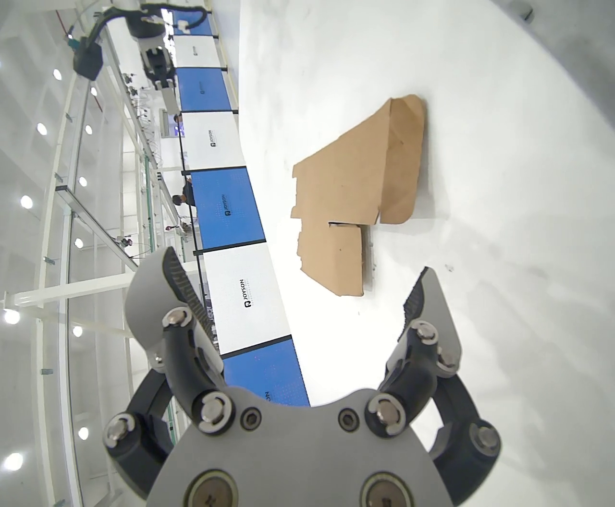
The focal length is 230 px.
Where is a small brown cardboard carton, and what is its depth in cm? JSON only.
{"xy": [363, 176], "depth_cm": 17.0}
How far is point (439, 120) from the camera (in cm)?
12.9
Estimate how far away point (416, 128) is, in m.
0.14
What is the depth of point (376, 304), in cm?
22.3
